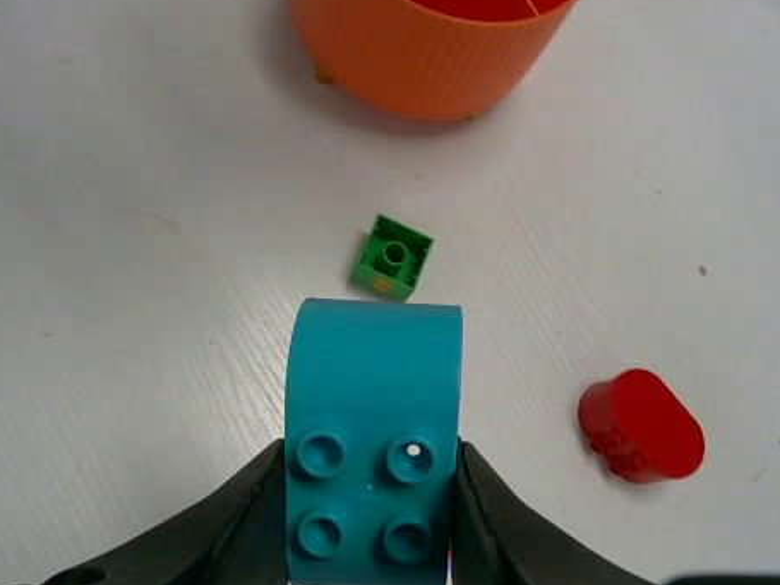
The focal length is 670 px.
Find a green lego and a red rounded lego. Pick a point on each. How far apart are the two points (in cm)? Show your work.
Green lego: pixel (395, 251), depth ≈ 34.1 cm
Red rounded lego: pixel (635, 422), depth ≈ 34.1 cm
Difference in the image plane ≈ 15.0 cm
Depth difference = 34.1 - 34.1 = 0.0 cm
Total distance = √(difference in the image plane² + depth difference²) = √(15.0² + 0.0²) = 15.0 cm
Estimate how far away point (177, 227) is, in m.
0.333
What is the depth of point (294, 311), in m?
0.339
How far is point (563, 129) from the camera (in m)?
0.411
